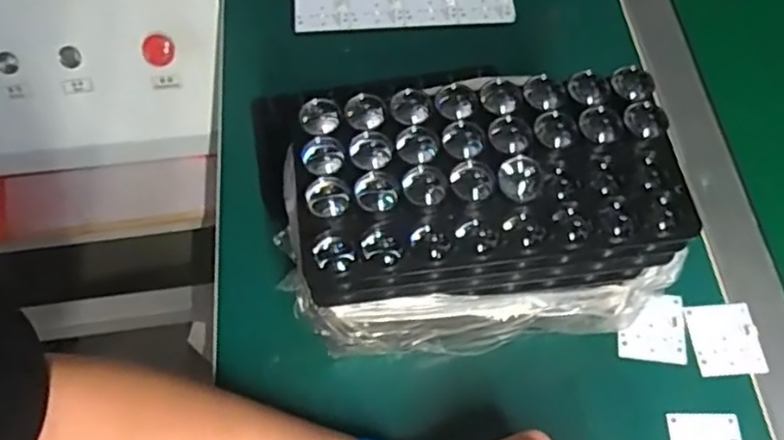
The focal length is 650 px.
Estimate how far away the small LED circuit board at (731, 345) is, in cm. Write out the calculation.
Opposite edges: (684, 308), (768, 371)
Actual size ~ 7.1 cm
Size in pixels = sqrt((768 - 684)**2 + (371 - 308)**2) = 105 px
Distance = focal length * actual size / size in pixels = 650 * 7.1 / 105 = 44.0 cm
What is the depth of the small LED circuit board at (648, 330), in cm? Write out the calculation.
Opposite edges: (664, 294), (664, 363)
Actual size ~ 4.7 cm
Size in pixels = 363 - 294 = 69 px
Distance = focal length * actual size / size in pixels = 650 * 4.7 / 69 = 44.3 cm
